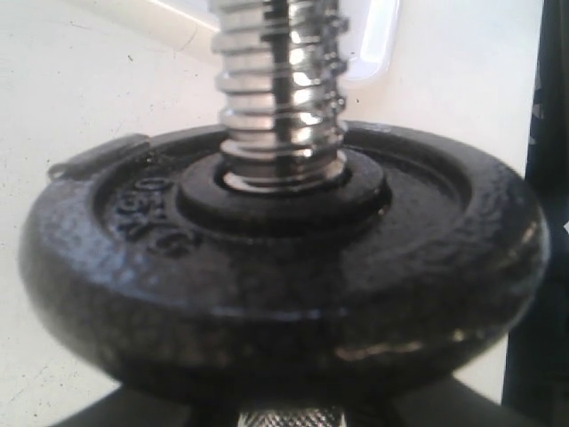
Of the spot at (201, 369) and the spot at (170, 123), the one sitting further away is the spot at (170, 123).
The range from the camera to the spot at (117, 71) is 20.8 cm.
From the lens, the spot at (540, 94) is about 30.7 cm away.
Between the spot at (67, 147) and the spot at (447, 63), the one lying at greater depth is the spot at (447, 63).
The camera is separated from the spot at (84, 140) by 19.5 cm.
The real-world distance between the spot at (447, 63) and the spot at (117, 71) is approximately 20.0 cm.
